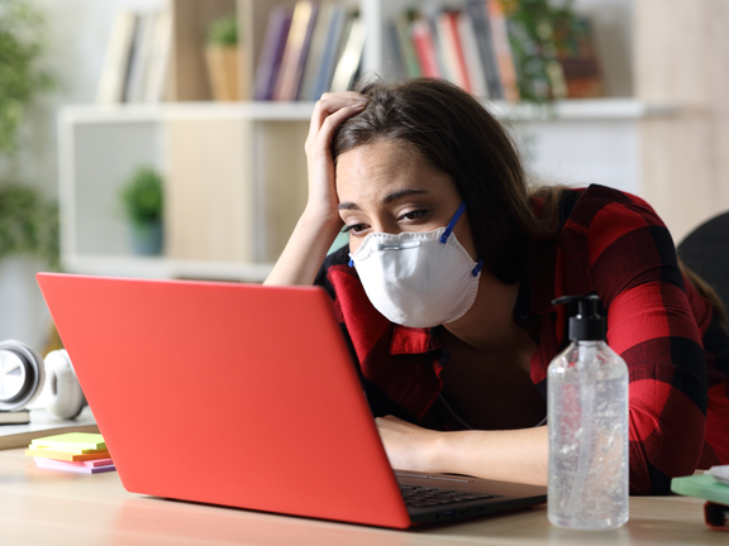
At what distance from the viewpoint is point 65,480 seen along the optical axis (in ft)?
3.42

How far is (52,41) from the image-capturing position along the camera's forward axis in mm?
3952

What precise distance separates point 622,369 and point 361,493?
22cm

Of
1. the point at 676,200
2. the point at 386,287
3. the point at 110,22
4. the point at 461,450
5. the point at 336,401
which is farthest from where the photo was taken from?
the point at 110,22

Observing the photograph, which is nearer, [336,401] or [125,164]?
[336,401]

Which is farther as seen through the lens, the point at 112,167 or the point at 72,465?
the point at 112,167

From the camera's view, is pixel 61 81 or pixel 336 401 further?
pixel 61 81

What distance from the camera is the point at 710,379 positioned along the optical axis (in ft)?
4.63

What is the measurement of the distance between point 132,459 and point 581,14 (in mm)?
2262

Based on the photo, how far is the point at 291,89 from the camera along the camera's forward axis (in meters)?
3.18

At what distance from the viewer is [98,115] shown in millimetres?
3565

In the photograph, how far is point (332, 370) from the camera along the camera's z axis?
767 mm

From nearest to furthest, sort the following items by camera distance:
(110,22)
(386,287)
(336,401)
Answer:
(336,401)
(386,287)
(110,22)

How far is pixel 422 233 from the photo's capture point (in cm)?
119

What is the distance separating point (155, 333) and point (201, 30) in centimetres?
275

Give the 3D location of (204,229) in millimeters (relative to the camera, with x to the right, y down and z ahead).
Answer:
(-518, -141, 3346)

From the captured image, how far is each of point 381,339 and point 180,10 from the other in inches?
90.0

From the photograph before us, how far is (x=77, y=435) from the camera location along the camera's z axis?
1170mm

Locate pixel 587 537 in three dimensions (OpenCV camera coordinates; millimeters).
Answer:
(167, 198, 781)

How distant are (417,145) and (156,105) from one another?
2.36 m

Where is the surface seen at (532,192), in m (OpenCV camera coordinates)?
(0.23, -0.11, 1.40)

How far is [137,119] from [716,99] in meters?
1.87

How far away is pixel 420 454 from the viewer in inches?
40.7
